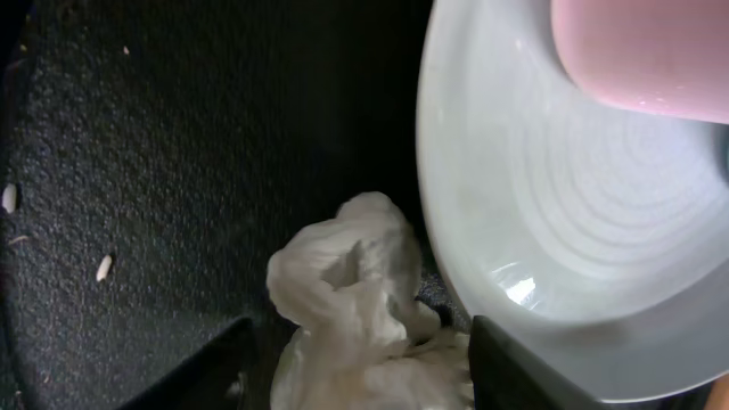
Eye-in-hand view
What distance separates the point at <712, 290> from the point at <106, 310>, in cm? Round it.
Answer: The point at <712, 290> and the point at <106, 310> sit about 21 centimetres from each other.
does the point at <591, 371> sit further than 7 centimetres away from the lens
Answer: yes
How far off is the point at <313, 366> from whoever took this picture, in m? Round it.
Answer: In this image, the depth of the point at <313, 366> is roughly 0.09 metres.
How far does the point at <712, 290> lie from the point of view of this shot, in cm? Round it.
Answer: From where the picture was taken, the point at <712, 290> is about 15 centimetres away.
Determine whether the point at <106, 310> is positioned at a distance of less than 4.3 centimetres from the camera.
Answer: no
